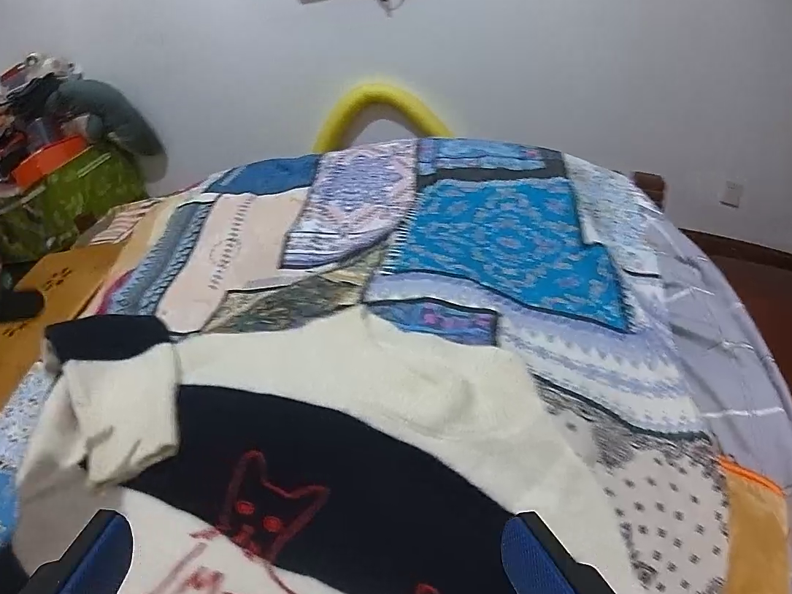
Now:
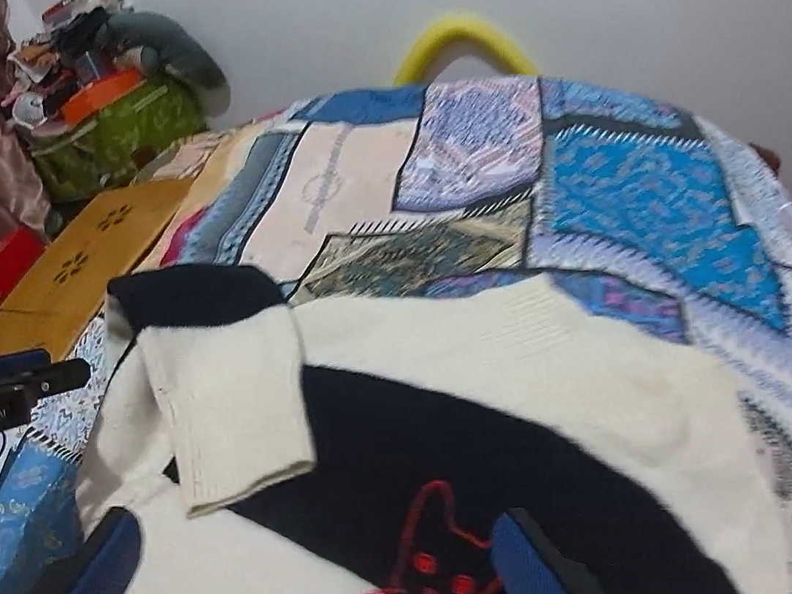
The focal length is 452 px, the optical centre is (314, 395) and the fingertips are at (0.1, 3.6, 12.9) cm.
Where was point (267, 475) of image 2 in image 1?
[145, 457]
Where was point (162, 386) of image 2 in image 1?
[79, 401]
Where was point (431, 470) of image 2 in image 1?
[253, 445]
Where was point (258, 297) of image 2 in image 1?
[151, 337]
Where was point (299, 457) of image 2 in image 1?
[166, 443]
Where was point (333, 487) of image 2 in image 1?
[189, 463]
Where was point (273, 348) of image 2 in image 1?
[158, 372]
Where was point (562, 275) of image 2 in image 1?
[390, 305]
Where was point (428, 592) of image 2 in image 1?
[246, 528]
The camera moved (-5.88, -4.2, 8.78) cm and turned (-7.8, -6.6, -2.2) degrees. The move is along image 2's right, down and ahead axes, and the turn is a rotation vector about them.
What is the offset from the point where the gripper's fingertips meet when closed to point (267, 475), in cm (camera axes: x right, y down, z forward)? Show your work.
In image 1: (145, 457)
Lens distortion: small
Corrected for the turn = (145, 457) rotated by (7.8, 6.6, 2.2) degrees = (202, 389)
Disparity in y = 389 - 475 = -86 px
Pixels from centre = 389 - 395 = -6 px
Depth = (focal length * move down - pixels from centre * move ahead) / disparity = (452 * (-4.2) - (-6) * 8.78) / (-86) = (-1898.4 - (-52.68)) / (-86) = -1845.72 / (-86) = 21.5 cm
Right of the camera = (x - centre x) * depth / focal length = (267 - 314) * 21.5 / 452 = -2.2 cm
Down from the camera = (y - centre y) * depth / focal length = (475 - 395) * 21.5 / 452 = 3.8 cm
From the fingertips = (right, down, depth) - fingertips = (-2.2, 3.8, 21.5) - (0.1, 3.6, 12.9) = (-2.3, 0.2, 8.6) cm
Is that point where the fingertips would close? no
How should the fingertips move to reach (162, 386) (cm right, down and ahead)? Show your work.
In image 1: (79, 401)
Lens distortion: significant, but it mostly cancels in the depth
Corrected for the turn = (79, 401) rotated by (7.8, 6.6, 2.2) degrees = (141, 333)
Disparity in y = 333 - 386 = -53 px
Pixels from centre = 333 - 395 = -62 px
Depth = (focal length * move down - pixels from centre * move ahead) / disparity = (452 * (-4.2) - (-62) * 8.78) / (-53) = (-1898.4 - (-544.36)) / (-53) = -1354.04 / (-53) = 25.5 cm
Right of the camera: about -8.9 cm
Down from the camera: about -0.5 cm
From the fingertips = (right, down, depth) - fingertips = (-8.9, -0.5, 25.5) - (0.1, 3.6, 12.9) = (-9.0, -4.1, 12.6) cm
Is that point where the fingertips would close? no
